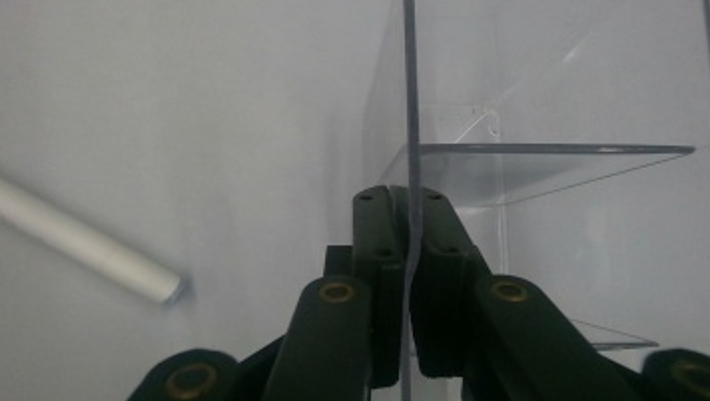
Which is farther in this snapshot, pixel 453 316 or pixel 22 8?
pixel 22 8

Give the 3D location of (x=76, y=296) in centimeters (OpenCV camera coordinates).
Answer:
(-10.8, 3.7, 16.6)

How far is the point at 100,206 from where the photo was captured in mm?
174

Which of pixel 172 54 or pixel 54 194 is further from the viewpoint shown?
pixel 172 54

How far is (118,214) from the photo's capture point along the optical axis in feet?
0.574

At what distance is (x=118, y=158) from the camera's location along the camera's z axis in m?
0.178

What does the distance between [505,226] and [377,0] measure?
132 millimetres

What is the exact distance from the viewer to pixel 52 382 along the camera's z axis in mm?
160

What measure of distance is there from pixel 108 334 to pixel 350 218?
10.9 cm

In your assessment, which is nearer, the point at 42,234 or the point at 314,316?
the point at 314,316

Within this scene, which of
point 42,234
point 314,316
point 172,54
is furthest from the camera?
point 172,54

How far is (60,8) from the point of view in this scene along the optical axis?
0.594 feet

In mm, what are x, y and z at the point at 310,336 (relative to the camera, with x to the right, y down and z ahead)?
(-6, 19, 62)

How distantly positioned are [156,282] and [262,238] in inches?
1.79

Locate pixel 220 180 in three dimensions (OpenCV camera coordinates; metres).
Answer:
(-0.059, -0.009, 0.189)

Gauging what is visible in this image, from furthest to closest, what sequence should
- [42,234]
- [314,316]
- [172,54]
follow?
[172,54] → [42,234] → [314,316]

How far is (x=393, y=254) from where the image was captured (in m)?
0.077

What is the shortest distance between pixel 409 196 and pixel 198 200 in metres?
0.128

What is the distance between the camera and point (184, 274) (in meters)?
0.179

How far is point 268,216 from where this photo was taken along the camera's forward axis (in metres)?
0.192

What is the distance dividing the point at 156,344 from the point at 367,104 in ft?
0.445

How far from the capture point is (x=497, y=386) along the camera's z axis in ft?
0.211

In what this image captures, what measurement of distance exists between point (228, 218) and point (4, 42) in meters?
0.115
